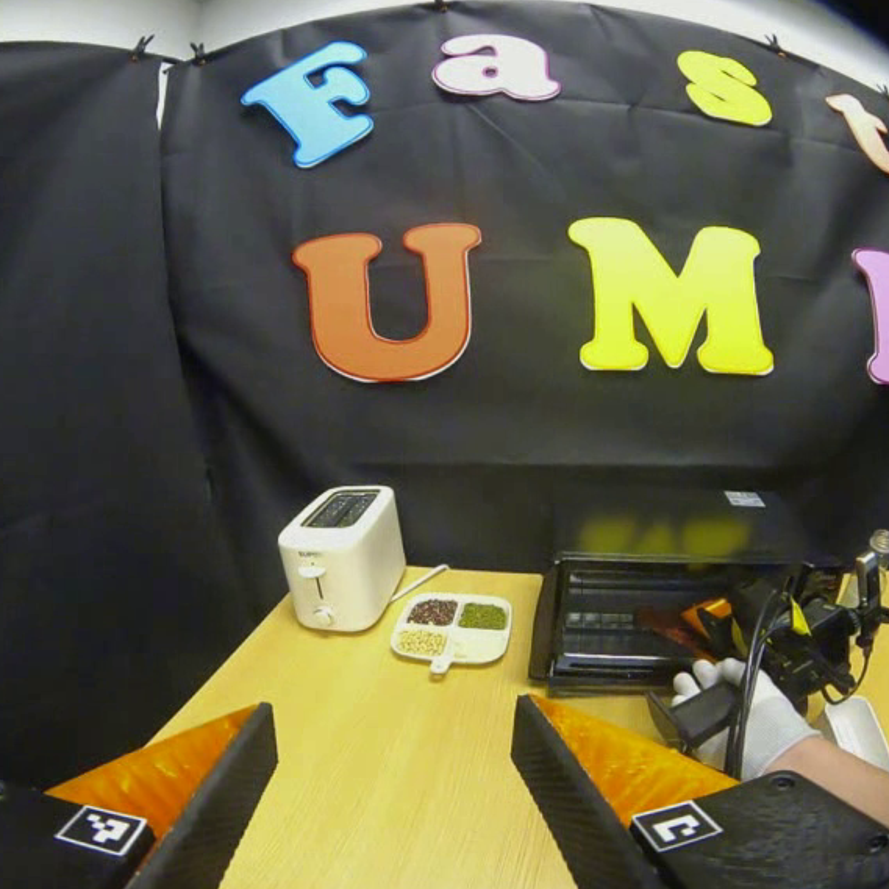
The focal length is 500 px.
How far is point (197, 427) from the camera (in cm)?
82.8
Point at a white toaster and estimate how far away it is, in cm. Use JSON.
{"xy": [344, 535], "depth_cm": 61.1}
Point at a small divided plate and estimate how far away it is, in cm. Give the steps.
Position in the image: (435, 636)
Opposite edges: (392, 632), (510, 632)
Span in pixels = 510 - 392 = 118 px
True span ≈ 15.1 cm
Depth = focal length × true span / span in pixels = 500 × 15.1 / 118 = 64.0 cm
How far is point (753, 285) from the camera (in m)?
0.588
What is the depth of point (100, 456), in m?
0.672
